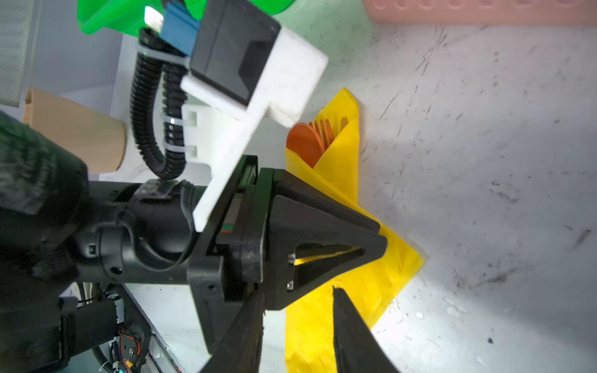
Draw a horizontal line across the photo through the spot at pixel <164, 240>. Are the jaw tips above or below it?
below

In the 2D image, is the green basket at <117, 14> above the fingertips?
yes

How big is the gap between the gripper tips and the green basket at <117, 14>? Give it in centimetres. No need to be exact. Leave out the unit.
31

